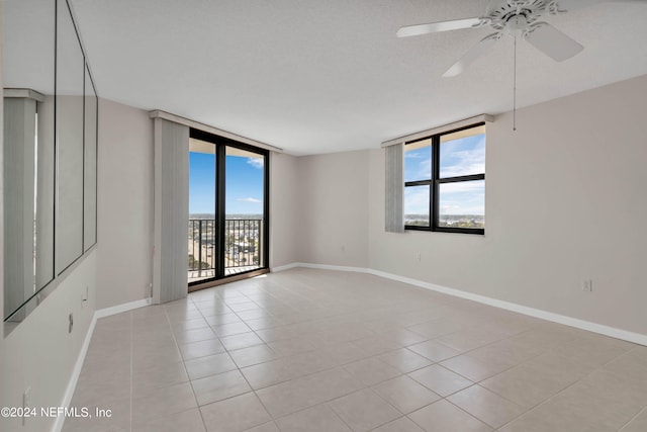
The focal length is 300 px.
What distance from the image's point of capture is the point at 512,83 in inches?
118

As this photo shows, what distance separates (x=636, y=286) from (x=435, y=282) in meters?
2.26

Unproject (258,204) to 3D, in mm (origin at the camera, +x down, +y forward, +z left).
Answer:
(-220, 5973, 1288)

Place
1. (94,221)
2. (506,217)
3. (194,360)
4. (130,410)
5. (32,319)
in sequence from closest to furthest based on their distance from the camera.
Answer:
(32,319)
(130,410)
(194,360)
(94,221)
(506,217)

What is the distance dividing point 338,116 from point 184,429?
3.54m

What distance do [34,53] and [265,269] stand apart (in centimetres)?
497

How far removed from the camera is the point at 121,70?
107 inches

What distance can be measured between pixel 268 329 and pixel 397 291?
2292 mm

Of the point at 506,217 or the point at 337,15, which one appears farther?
the point at 506,217

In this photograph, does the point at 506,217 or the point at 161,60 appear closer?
the point at 161,60

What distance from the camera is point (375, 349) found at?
268 centimetres

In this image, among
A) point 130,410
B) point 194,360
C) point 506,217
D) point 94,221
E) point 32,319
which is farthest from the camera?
point 506,217

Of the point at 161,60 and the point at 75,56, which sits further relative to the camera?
the point at 161,60

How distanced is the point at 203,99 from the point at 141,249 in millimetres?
1983

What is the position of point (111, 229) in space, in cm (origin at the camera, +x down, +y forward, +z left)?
(15, 344, 241)

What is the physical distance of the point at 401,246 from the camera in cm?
536

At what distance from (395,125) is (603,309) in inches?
126

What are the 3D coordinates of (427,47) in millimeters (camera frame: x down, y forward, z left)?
(-1297, 2322, -796)

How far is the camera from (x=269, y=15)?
6.48ft

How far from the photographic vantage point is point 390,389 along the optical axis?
81.7 inches

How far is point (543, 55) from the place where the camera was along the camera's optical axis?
2443 millimetres

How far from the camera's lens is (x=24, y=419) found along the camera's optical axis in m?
1.20

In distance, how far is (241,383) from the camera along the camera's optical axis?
2123 mm
